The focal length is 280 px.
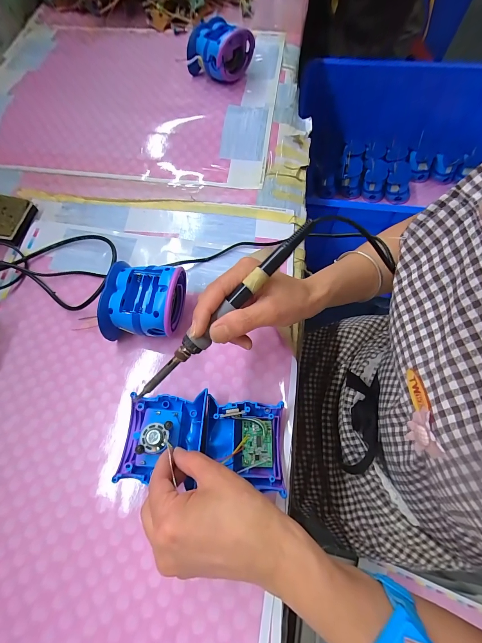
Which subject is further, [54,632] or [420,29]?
[420,29]

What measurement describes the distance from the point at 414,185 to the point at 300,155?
0.642 meters

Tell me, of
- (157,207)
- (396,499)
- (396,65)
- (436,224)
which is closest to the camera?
(436,224)

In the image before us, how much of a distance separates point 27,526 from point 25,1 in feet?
3.150

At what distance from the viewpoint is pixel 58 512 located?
0.943 feet

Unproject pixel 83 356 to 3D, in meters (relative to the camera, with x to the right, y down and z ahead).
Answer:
(-0.192, 0.042, 0.346)

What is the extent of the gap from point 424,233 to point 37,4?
939 millimetres

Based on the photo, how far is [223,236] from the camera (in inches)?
15.68

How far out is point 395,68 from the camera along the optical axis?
2.351 ft

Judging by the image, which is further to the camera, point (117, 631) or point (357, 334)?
point (357, 334)

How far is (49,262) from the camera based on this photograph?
0.395 meters

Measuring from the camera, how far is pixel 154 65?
53.8 cm

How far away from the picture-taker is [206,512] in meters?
0.193

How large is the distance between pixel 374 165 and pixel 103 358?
2.943ft

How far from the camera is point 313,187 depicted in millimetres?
825

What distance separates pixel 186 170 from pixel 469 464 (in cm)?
49.9

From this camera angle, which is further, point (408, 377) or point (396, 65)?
point (396, 65)

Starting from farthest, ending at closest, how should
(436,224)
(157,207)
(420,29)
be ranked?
(420,29) > (157,207) > (436,224)

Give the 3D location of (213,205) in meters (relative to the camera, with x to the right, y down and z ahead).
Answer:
(-0.041, -0.173, 0.420)

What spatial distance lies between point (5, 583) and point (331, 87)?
1.082m

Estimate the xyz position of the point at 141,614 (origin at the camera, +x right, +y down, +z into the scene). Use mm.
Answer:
(-89, 262, 254)

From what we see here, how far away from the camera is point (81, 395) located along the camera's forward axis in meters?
0.329

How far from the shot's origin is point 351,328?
0.509 meters
